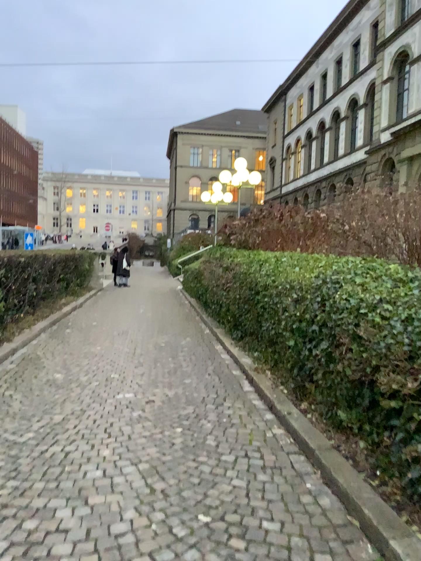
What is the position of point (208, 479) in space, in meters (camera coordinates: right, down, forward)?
(-0.01, 1.28, 2.88)

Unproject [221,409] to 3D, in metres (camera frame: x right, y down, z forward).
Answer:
(0.11, 1.21, 4.14)

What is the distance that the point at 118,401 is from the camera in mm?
4332

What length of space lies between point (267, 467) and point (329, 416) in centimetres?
74

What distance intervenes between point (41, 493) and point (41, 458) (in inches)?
19.2

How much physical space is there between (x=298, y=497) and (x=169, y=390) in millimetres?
2159

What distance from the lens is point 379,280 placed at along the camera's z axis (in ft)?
12.4

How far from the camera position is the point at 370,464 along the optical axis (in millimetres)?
2865

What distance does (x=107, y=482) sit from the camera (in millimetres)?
2828

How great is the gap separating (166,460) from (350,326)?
1.65m

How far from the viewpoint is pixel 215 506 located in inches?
102

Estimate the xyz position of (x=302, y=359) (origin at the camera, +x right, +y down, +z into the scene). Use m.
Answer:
(0.86, 0.79, 4.30)

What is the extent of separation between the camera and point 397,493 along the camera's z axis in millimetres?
2570

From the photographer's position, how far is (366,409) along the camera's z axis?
311 cm

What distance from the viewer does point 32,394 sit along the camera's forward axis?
4.59 meters

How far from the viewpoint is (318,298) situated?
438 cm

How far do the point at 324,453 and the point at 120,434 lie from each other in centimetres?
153
